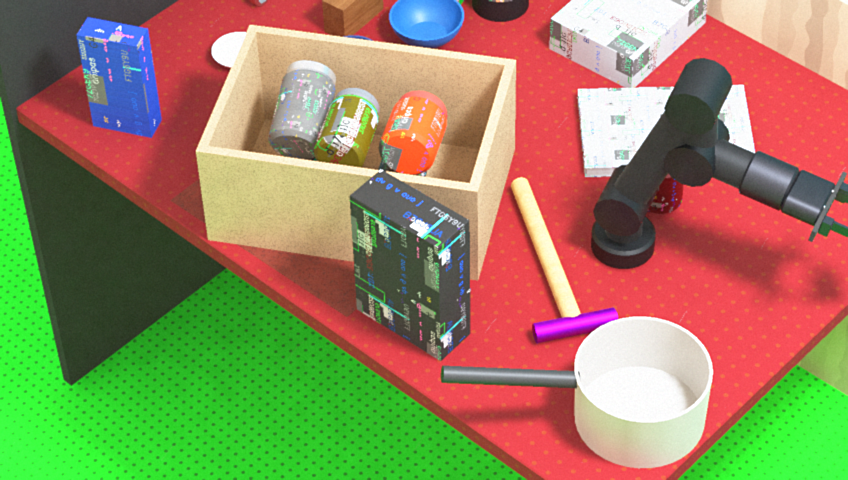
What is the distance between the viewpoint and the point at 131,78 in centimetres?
301.1

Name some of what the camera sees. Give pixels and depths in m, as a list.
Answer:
- jar [348, 128]: 2.851 m
- box [119, 77]: 3.017 m

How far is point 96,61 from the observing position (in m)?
3.01

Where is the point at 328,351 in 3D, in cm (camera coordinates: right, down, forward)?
(-16.2, 18.9, 363.1)

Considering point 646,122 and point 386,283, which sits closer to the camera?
point 386,283

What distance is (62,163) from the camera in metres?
3.28

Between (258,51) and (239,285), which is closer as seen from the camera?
(258,51)

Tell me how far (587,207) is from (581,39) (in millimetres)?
301

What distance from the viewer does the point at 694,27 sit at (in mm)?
3213

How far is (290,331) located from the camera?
12.021ft

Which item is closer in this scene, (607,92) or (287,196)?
(287,196)

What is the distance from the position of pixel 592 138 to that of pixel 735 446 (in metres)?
0.70

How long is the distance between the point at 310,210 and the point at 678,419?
58.8 cm

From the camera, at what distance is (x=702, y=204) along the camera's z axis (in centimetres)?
297.3

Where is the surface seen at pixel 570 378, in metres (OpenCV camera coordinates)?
(0.181, 0.171, 2.639)

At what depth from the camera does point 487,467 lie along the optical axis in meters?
3.45

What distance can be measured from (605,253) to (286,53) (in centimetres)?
53.5

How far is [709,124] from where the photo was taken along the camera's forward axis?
2.65 meters
